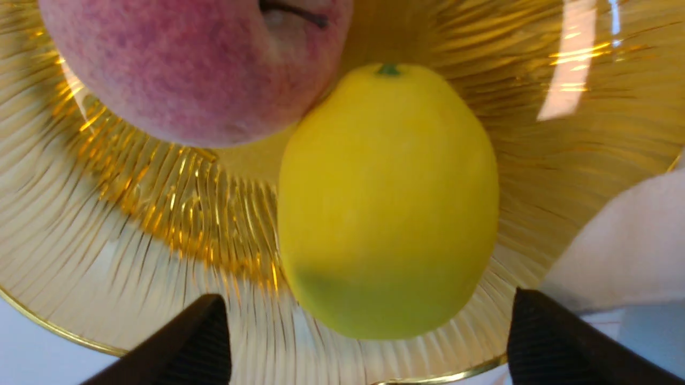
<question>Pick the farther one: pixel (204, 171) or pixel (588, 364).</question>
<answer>pixel (204, 171)</answer>
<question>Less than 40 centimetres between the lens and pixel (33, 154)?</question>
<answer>yes</answer>
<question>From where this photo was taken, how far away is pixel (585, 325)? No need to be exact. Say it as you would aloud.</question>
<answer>ten centimetres</answer>
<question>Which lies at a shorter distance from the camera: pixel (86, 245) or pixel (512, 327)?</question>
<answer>pixel (512, 327)</answer>
